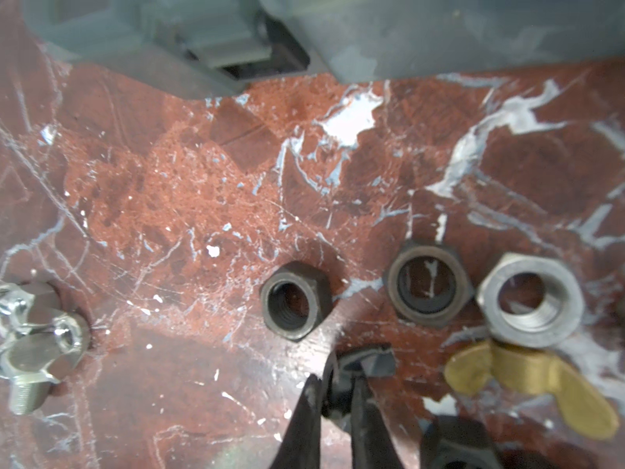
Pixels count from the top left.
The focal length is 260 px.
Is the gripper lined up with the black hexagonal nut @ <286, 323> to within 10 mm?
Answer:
no
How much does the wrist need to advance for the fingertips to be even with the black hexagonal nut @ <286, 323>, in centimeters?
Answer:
1.2
